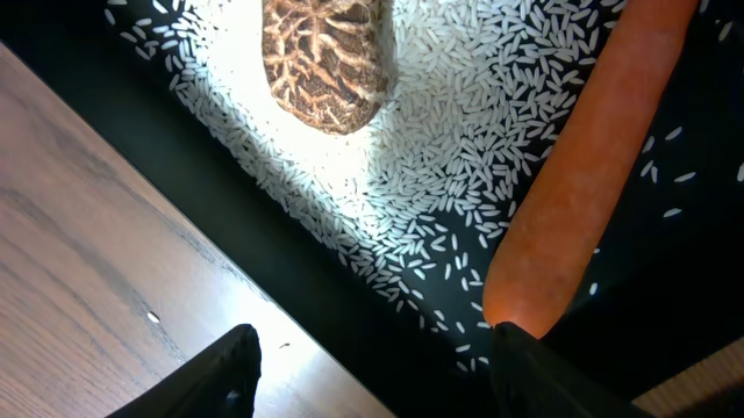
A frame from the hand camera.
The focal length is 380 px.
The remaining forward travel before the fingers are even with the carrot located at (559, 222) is 4.1 centimetres.
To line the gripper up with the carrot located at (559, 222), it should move 6.3 centimetres to the right and 1.3 centimetres up.
